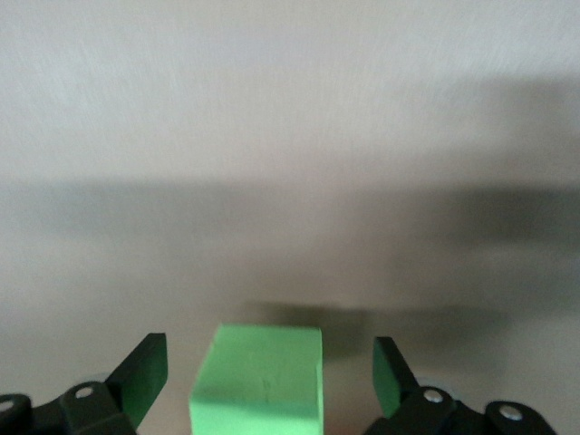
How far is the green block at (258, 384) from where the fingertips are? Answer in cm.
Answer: The gap between the jaw tips and the green block at (258, 384) is about 1.5 cm.
